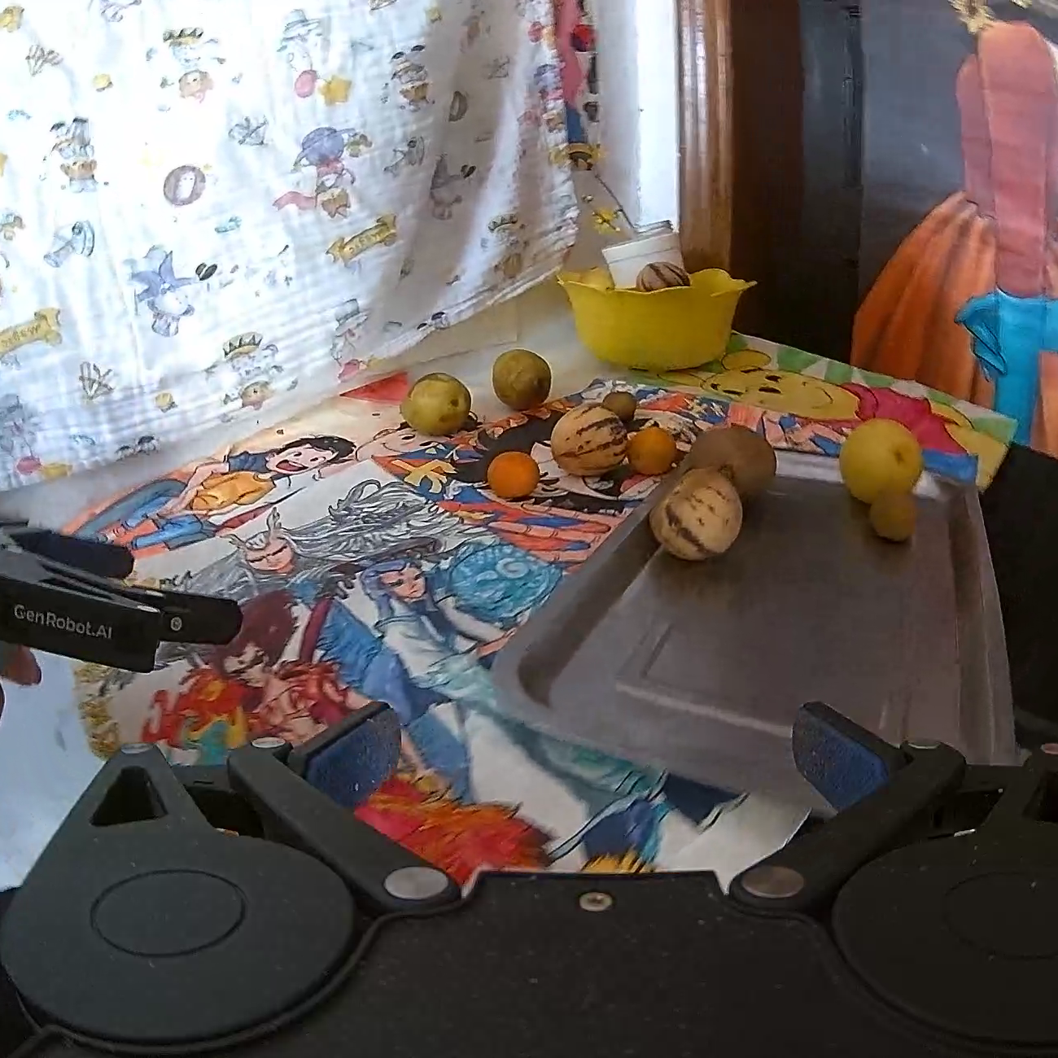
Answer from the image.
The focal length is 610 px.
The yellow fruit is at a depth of 33.1 centimetres.
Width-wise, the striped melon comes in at 5.1 centimetres.
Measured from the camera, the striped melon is 39.1 centimetres away.
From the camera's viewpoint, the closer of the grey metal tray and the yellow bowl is the grey metal tray.
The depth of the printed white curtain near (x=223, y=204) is 34.3 centimetres.
